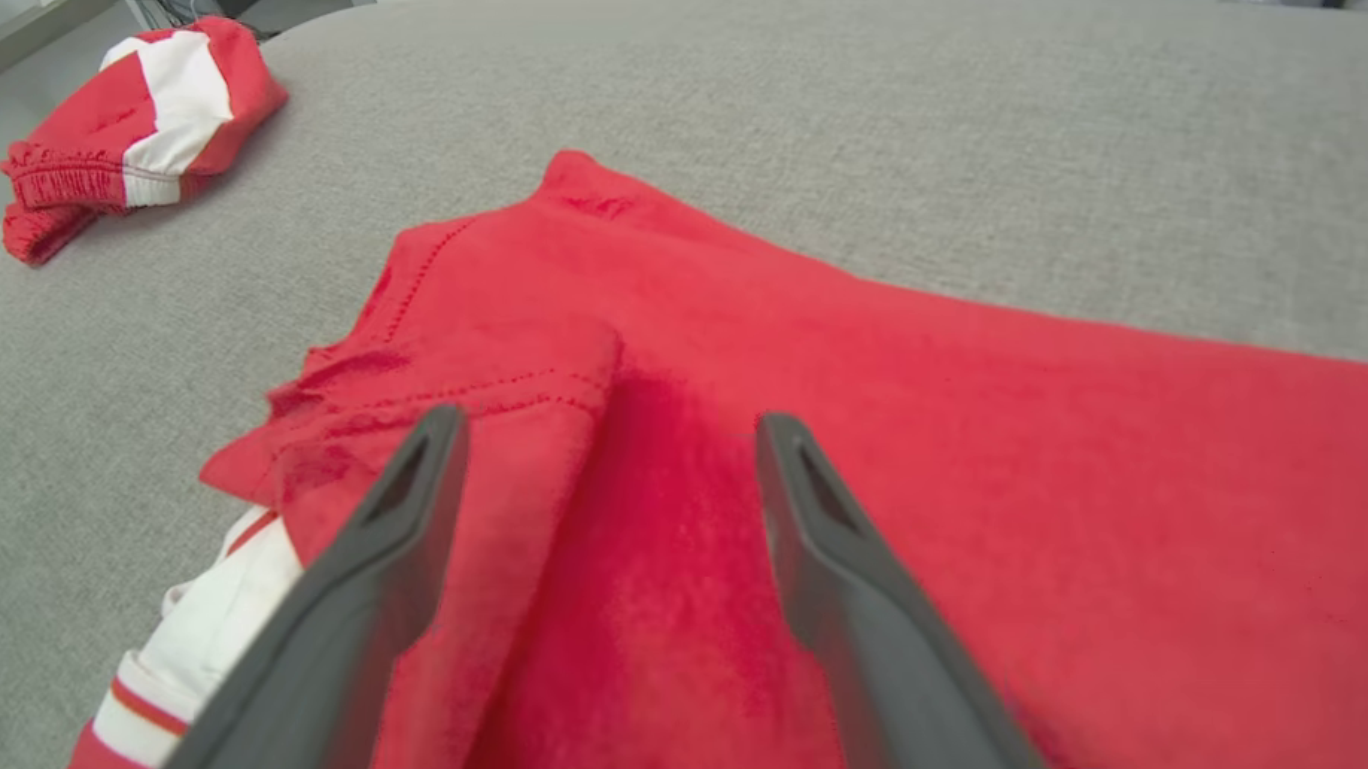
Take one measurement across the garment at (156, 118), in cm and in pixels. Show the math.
Real span: about 15.6 cm
Edge pixels: (3, 241), (255, 39)
Span in the image = sqrt((255 - 3)^2 + (241 - 39)^2) = 323 px
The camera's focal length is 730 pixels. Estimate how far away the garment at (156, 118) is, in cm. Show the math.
Depth = focal length * real span / span in the image = 730 * 15.6 / 323 = 35.3 cm
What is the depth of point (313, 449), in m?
0.15
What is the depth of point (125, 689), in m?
0.15
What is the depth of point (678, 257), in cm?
17.2
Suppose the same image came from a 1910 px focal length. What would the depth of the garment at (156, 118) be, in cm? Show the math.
Depth = focal length * real span / span in the image = 1910 * 15.6 / 323 = 92.2 cm
